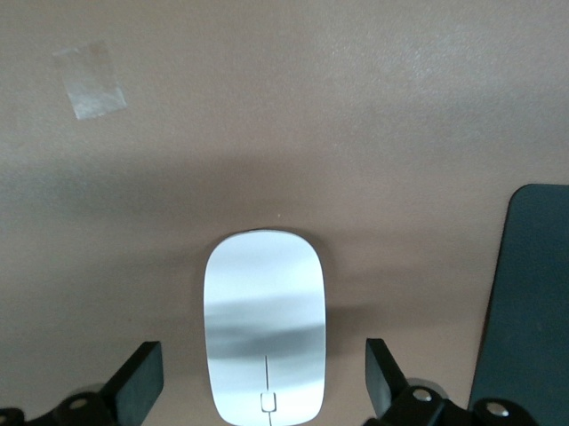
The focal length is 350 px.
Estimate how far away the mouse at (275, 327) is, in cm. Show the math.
True size ≈ 6.0 cm
Opposite edges: (204, 327), (325, 327)
Size in the image = 325 - 204 = 121 px
Depth = focal length · true size / size in the image = 350 · 6.0 / 121 = 17.4 cm
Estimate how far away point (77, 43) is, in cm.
14.9
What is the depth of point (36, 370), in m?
0.186
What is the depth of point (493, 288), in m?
0.185
